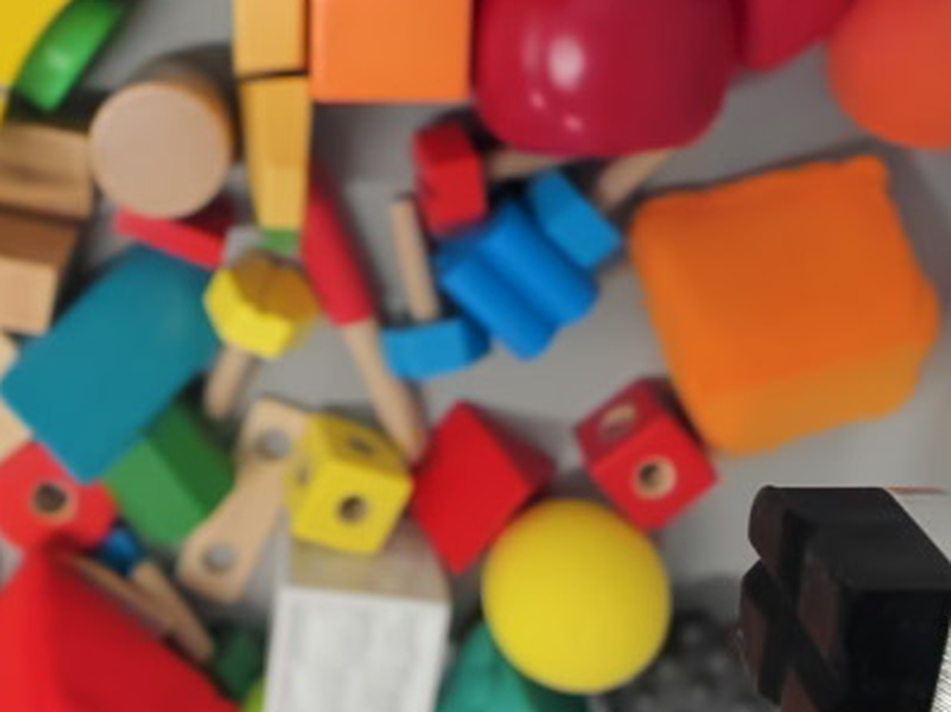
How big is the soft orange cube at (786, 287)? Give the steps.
Real size ~ 9.0 cm
Endpoints: (754, 176), (827, 429)
Apparent size = sqrt((827 - 754)**2 + (429 - 176)**2) = 263 px
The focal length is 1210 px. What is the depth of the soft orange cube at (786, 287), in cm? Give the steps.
Distance = focal length * real size / apparent size = 1210 * 9.0 / 263 = 41.4 cm
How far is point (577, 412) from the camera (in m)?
0.435
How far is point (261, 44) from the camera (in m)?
0.352
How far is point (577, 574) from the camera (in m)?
0.398
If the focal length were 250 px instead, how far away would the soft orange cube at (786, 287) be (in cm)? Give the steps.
Distance = focal length * real size / apparent size = 250 * 9.0 / 263 = 8.6 cm
